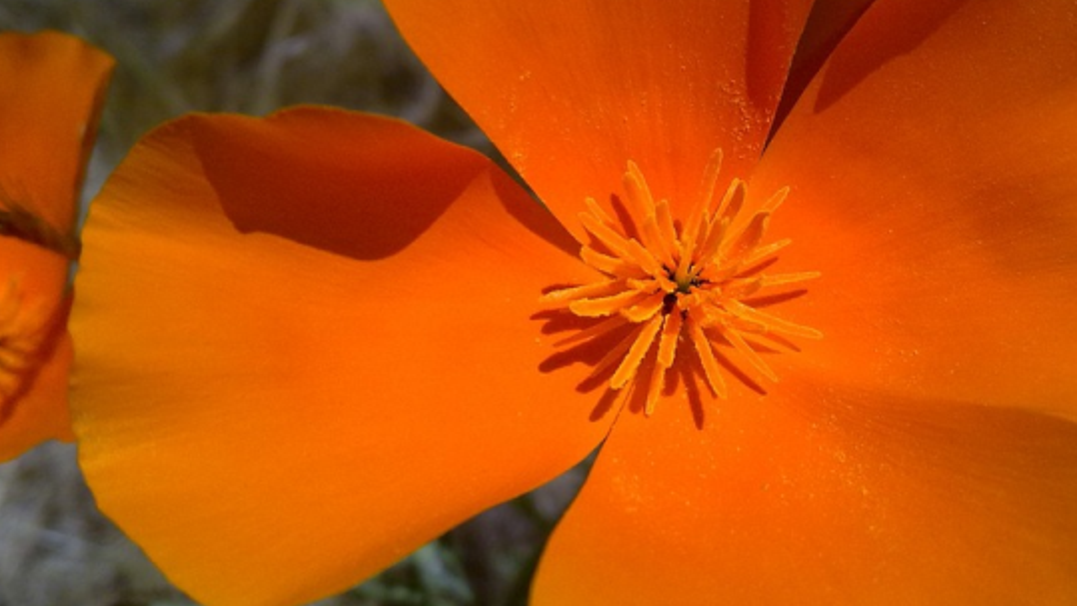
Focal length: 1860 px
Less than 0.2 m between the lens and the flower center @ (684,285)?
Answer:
Yep
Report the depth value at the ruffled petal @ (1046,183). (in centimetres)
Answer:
9.5 cm
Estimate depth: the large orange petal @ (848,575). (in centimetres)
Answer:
8.9 cm
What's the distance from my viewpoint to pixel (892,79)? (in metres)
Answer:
0.097 m
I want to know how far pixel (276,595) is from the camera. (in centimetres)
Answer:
8.3 cm
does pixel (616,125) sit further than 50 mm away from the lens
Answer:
Yep
